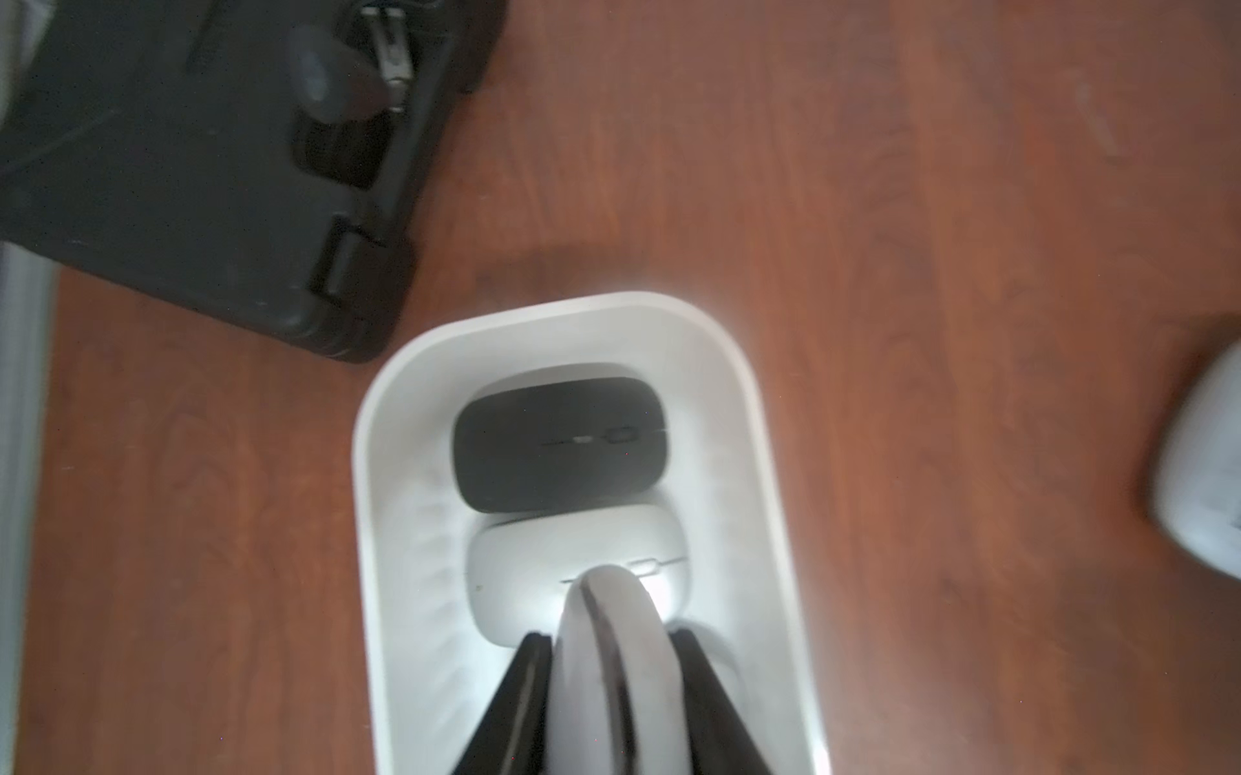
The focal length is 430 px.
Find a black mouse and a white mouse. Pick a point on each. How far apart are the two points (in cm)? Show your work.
Black mouse: pixel (562, 445), depth ≈ 21.3 cm
White mouse: pixel (527, 558), depth ≈ 20.7 cm
Difference in the image plane ≈ 5.2 cm
Depth difference = 21.3 - 20.7 = 0.6 cm
Straight-line distance = √(difference in the image plane² + depth difference²) = √(5.2² + 0.6²) = 5.2 cm
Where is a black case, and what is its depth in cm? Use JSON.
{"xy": [174, 181], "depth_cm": 19.7}
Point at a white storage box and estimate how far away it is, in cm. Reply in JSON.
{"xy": [433, 666], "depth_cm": 20.1}
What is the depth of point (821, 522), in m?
0.229
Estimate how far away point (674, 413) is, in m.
0.228
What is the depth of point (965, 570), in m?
0.223
